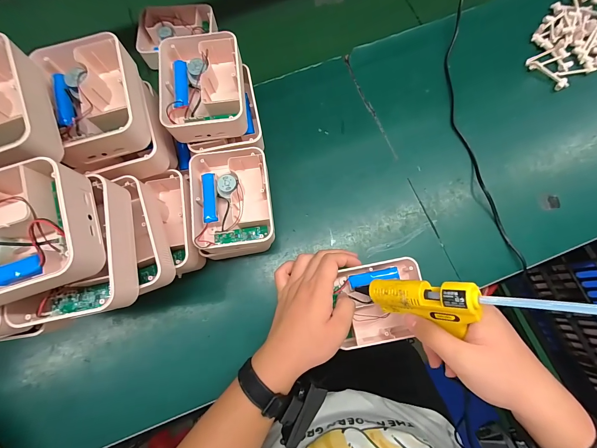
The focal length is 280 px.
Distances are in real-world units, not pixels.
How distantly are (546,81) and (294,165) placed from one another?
17.85 inches

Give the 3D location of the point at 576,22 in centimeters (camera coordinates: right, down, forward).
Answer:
(47.8, -34.7, 48.5)

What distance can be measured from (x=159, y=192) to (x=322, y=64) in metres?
0.35

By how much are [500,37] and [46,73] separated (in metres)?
0.67

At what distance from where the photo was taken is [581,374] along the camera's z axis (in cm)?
62.8

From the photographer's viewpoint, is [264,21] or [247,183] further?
[264,21]

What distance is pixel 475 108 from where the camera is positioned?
0.46 meters

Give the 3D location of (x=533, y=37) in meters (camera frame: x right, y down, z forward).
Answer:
(0.411, -0.325, 0.493)

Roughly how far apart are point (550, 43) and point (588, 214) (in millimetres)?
300

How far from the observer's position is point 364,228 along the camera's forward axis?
0.43m

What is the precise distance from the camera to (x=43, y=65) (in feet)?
1.00

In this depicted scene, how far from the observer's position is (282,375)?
0.31m

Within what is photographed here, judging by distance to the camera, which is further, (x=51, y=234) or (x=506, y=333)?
(x=506, y=333)

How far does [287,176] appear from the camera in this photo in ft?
1.45

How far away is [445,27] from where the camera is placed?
0.49 m

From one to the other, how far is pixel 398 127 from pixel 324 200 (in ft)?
0.58

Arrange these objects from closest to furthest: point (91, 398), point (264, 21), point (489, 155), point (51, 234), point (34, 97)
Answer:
point (51, 234) → point (34, 97) → point (91, 398) → point (489, 155) → point (264, 21)

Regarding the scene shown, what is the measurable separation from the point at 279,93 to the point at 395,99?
195mm

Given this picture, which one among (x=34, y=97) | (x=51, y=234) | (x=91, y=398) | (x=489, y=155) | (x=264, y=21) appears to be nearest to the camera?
(x=51, y=234)

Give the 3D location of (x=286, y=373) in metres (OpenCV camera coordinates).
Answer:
(-0.013, 0.163, 0.308)

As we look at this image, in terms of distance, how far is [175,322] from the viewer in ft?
1.30

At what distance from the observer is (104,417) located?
0.37 meters

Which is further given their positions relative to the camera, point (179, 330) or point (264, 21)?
point (264, 21)
